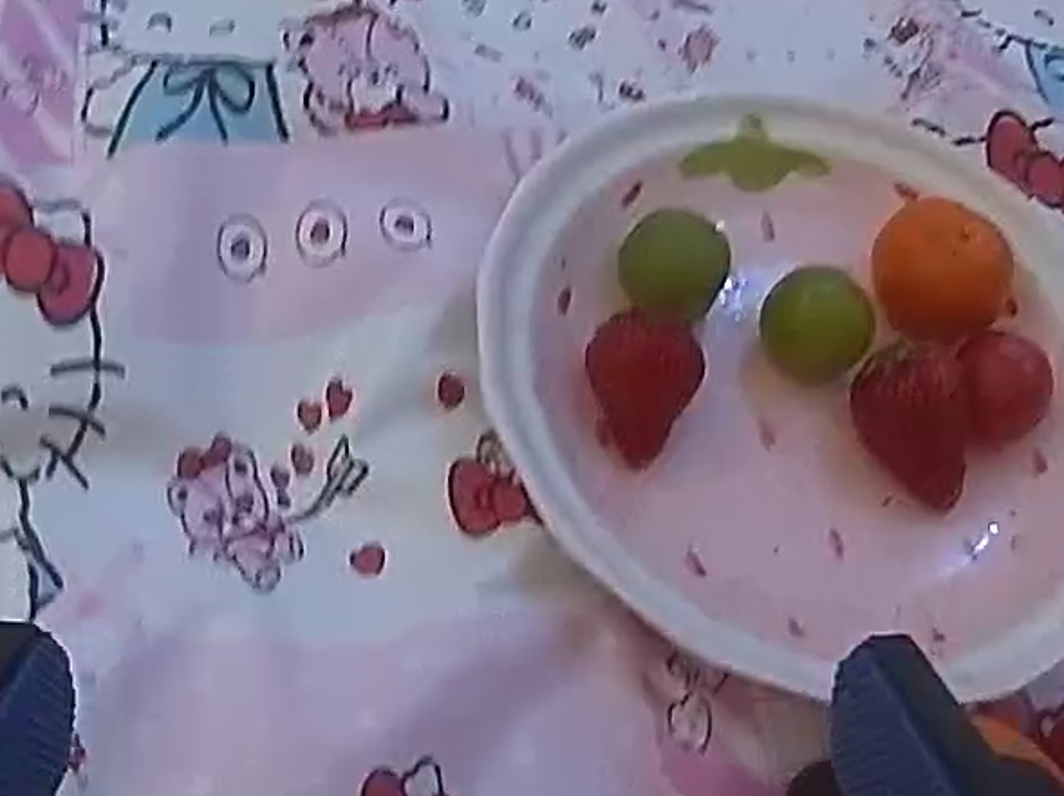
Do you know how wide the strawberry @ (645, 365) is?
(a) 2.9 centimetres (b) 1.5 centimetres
a
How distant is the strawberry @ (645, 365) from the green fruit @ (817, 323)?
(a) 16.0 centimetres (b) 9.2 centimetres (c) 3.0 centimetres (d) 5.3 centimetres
d
